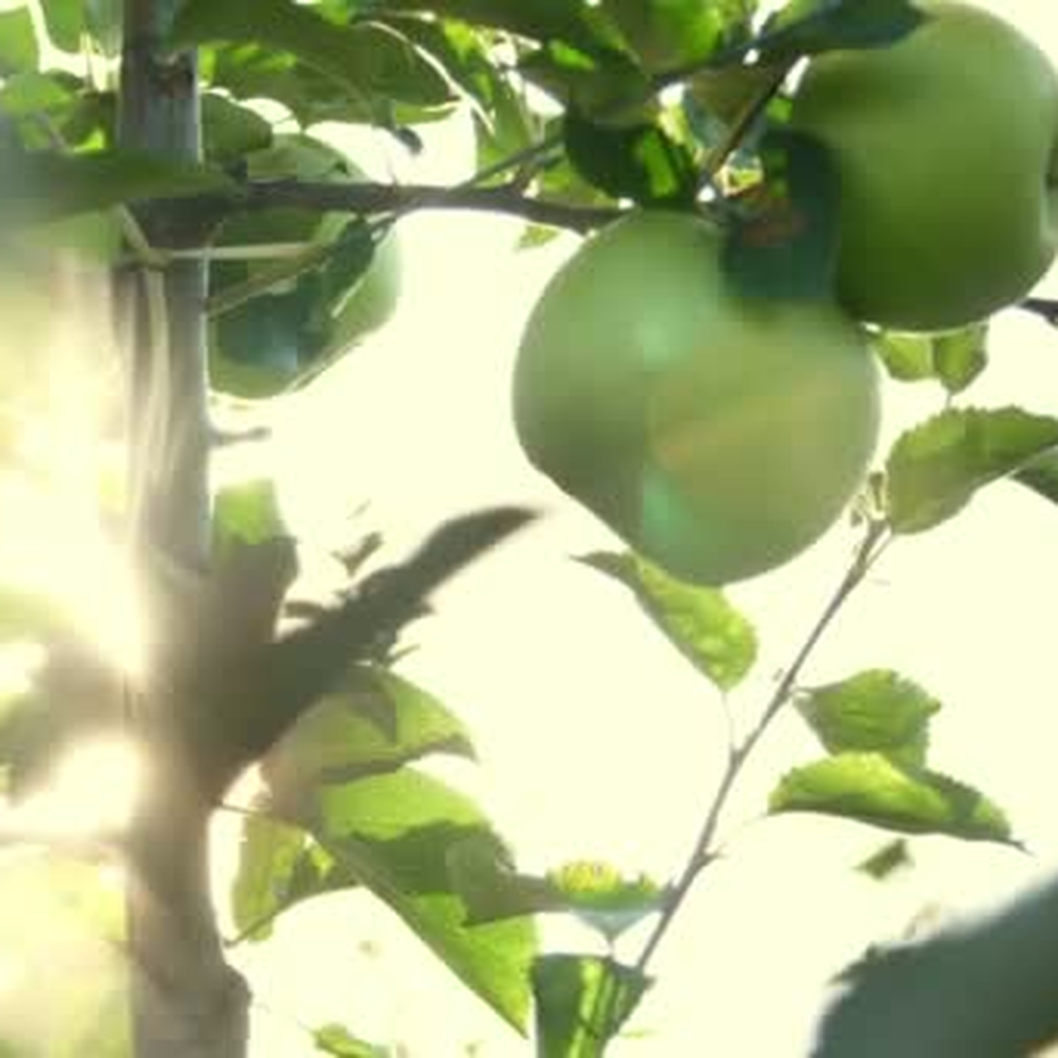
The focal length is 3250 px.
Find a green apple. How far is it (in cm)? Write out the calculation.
Location: (694, 400)
Edge pixels: (549, 286), (836, 518)
Size in the image = √((836 - 549)² + (518 - 286)²) = 369 px
Real size ≈ 7.4 cm
Distance = focal length · real size / size in the image = 3250 · 7.4 / 369 = 65.2 cm
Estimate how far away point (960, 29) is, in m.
0.666
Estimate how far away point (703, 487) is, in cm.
65.4
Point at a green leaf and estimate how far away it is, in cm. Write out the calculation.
Location: (419, 877)
Edge pixels: (354, 784), (527, 1013)
Size in the image = √((527 - 354)² + (1013 - 784)²) = 287 px
Real size ≈ 5.9 cm
Distance = focal length · real size / size in the image = 3250 · 5.9 / 287 = 66.8 cm
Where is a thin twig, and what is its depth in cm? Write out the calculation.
Location: (756, 734)
Edge pixels: (635, 969), (880, 524)
Size in the image = √((880 - 635)² + (969 - 524)²) = 508 px
Real size ≈ 11.5 cm
Distance = focal length · real size / size in the image = 3250 · 11.5 / 508 = 73.6 cm
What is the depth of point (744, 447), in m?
0.650
